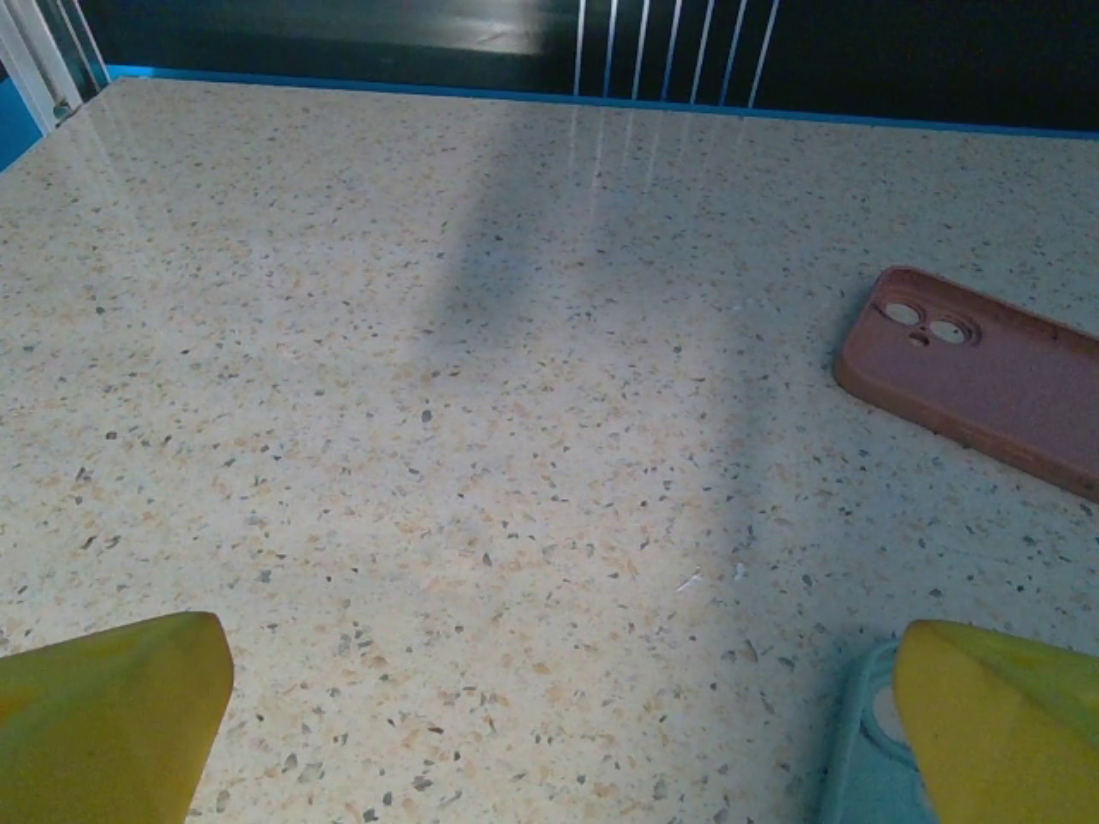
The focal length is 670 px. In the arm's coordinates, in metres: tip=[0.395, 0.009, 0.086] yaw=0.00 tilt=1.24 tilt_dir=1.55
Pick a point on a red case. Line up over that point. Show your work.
Red case: at (977, 380)
Where the gripper would land: (536, 801)
Gap right in the picture ≈ 0.157 m
Gap up in the picture ≈ 0.138 m
Picture right, in the arm's axes = (cos(yaw), sin(yaw)) = (cos(0.00), sin(0.00)) = (1.000, 0.000)
Picture up, in the arm's axes = (-sin(yaw), cos(yaw)) = (0.000, 1.000)
Move = gap right × picture right + gap up × picture up = 0.157 × (1.000, 0.000) + 0.138 × (0.000, 1.000) = (0.157, 0.138) m
Goal = tip + move = (0.395, 0.009) + (0.157, 0.138) = (0.552, 0.147) m
Length of the move = √(0.157² + 0.138²) = 0.209 m
Lined up already (within 0.02 m)? 0.209 ≥ 0.02, so no
